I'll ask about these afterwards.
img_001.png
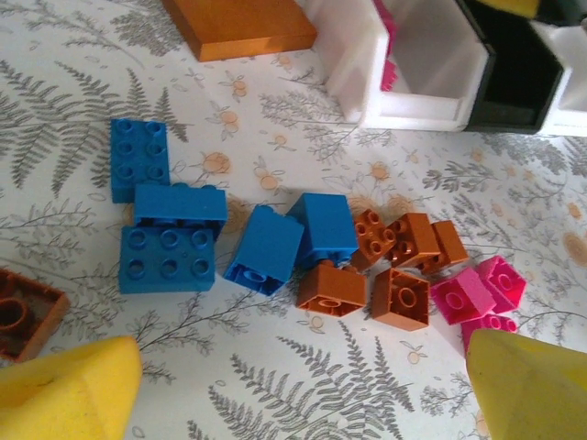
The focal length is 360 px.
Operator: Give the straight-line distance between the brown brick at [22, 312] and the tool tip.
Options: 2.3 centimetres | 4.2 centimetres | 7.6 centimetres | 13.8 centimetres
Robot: 13.8 centimetres
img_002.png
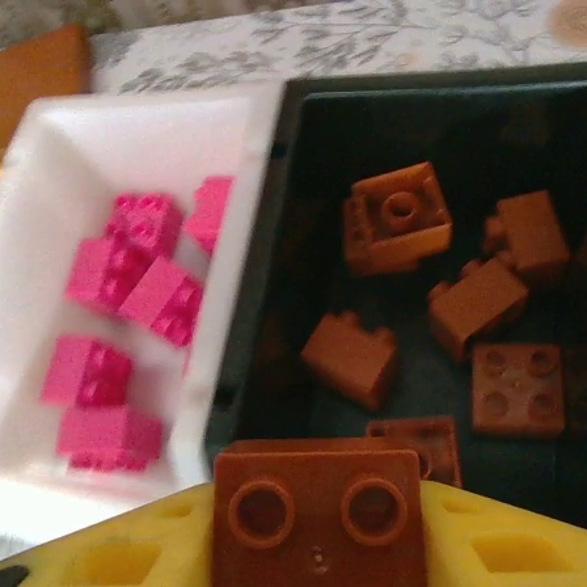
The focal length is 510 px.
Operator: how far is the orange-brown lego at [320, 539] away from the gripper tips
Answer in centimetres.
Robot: 1.8 centimetres
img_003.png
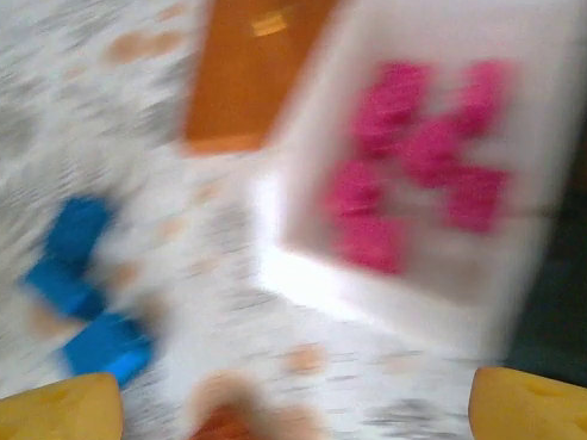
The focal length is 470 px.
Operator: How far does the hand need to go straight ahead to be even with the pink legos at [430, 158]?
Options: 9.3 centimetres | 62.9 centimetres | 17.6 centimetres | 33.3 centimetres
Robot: 17.6 centimetres
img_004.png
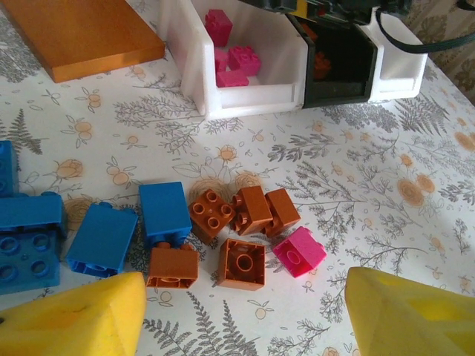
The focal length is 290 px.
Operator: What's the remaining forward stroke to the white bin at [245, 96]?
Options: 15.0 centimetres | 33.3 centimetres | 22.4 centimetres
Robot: 22.4 centimetres
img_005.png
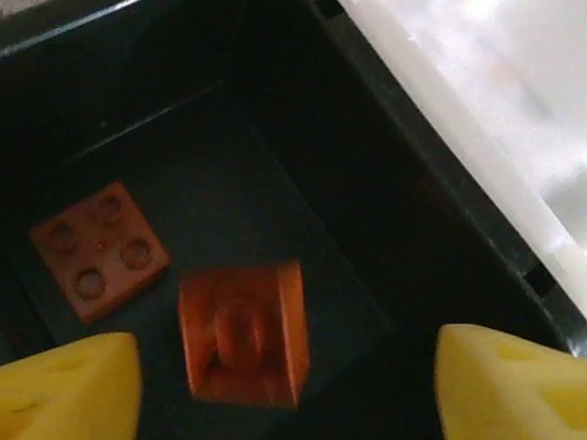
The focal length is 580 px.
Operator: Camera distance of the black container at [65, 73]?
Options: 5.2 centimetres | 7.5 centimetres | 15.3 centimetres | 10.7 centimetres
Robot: 15.3 centimetres
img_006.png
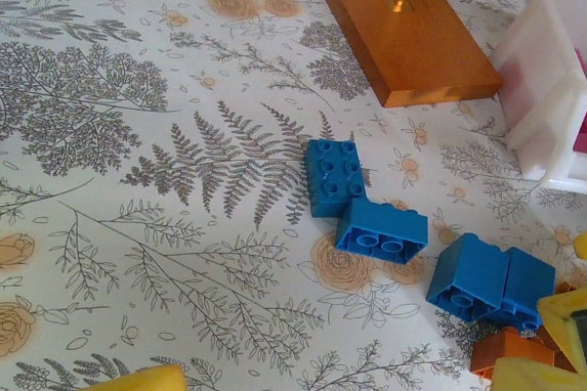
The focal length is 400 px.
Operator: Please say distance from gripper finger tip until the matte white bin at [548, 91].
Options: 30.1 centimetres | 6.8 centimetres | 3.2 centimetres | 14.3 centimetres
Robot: 30.1 centimetres
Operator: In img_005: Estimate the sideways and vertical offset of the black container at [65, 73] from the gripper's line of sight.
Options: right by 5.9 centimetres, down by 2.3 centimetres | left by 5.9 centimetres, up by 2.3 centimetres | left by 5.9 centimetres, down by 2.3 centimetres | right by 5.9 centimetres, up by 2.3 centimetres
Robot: left by 5.9 centimetres, up by 2.3 centimetres
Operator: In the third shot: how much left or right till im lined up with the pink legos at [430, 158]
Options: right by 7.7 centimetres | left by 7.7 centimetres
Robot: right by 7.7 centimetres
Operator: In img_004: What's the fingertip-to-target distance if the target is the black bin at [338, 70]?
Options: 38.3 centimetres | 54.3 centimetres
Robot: 38.3 centimetres
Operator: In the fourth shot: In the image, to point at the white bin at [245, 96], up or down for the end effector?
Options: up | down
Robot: up
